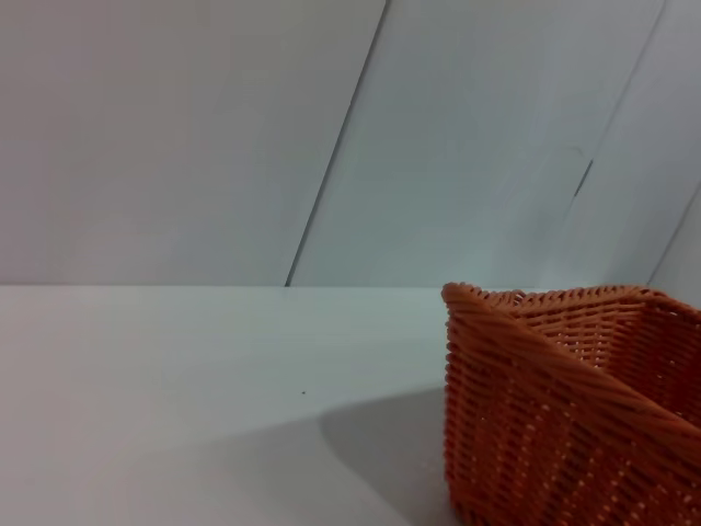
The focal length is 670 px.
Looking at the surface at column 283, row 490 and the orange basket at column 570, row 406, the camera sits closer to the orange basket at column 570, row 406.
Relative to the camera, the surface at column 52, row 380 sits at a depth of 365 mm.
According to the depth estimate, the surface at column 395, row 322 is 593 mm from the camera.
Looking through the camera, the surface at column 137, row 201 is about 451 mm away.
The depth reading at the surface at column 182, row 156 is 453 mm.
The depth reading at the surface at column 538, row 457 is 311 mm.
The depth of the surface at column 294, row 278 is 573 mm.
